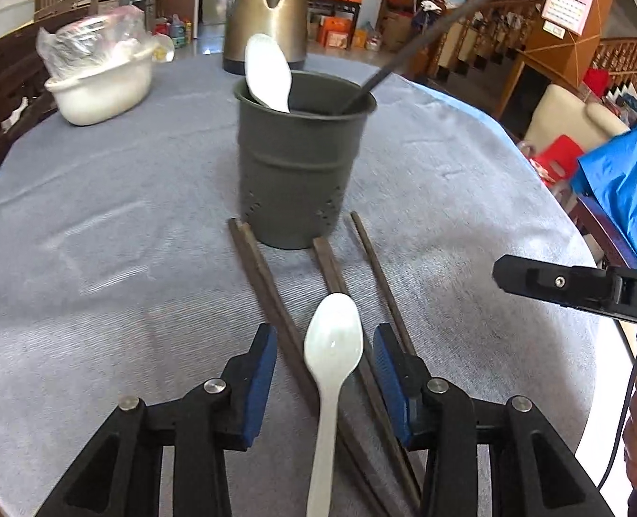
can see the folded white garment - No
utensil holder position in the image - (x=301, y=169)
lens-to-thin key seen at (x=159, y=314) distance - No thin key in this image
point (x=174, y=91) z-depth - 37 centimeters
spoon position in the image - (x=268, y=74)
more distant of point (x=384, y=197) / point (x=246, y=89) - Point (x=384, y=197)
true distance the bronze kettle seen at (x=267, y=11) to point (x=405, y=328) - 48 centimeters
